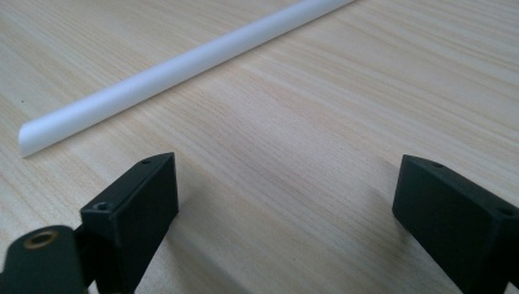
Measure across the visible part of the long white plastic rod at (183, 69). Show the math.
Real span ≈ 1.2 cm
Edges: (177, 56), (187, 79)
Span in pixels = √((187 - 177)² + (79 - 56)²) = 25 px
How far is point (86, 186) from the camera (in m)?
0.105
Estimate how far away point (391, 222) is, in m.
0.099
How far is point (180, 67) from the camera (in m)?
0.131
